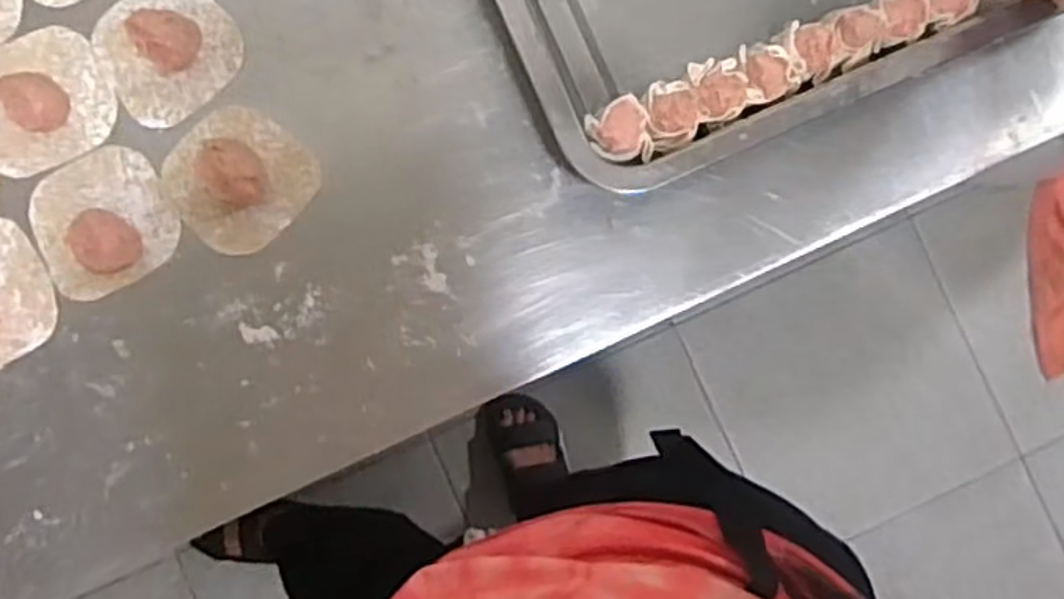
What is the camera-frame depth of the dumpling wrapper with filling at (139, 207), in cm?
50.7
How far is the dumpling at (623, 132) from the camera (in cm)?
51.7
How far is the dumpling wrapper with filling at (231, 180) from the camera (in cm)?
51.3
